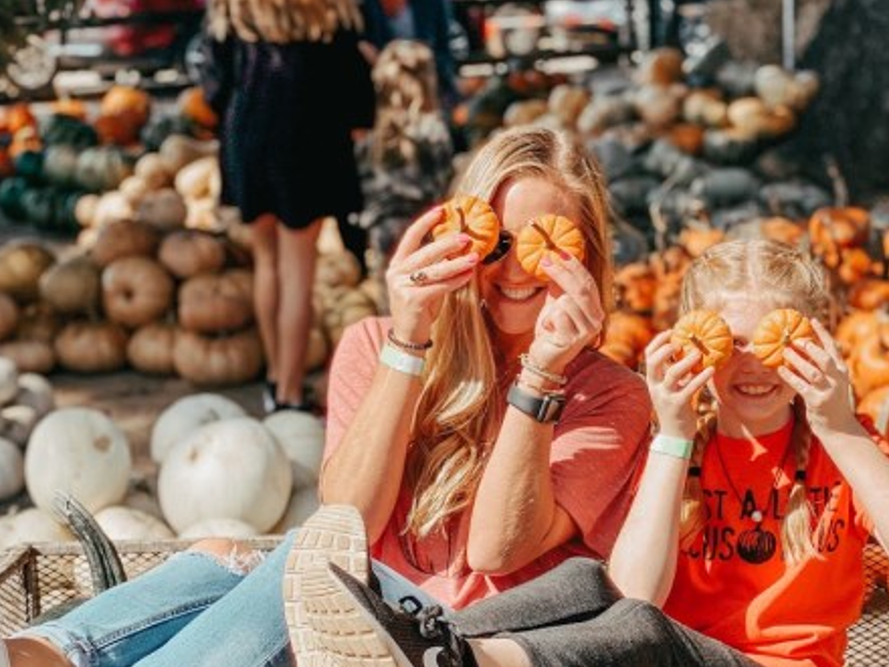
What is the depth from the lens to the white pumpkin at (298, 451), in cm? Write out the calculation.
Opposite edges: (277, 411), (313, 486)
Physical size across the line of sight ≈ 28.8 cm
Size in pixels = √((313 - 277)² + (486 - 411)²) = 83 px
Focal length ≈ 1720 px
Distance from the camera = focal length × physical size / size in pixels = 1720 × 28.8 / 83 = 596.8 cm
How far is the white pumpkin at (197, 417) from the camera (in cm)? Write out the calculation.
Opposite edges: (150, 456), (241, 406)
Physical size across the line of sight ≈ 37.2 cm
Size in pixels = √((241 - 150)² + (456 - 406)²) = 104 px
Distance from the camera = focal length × physical size / size in pixels = 1720 × 37.2 / 104 = 615.2 cm
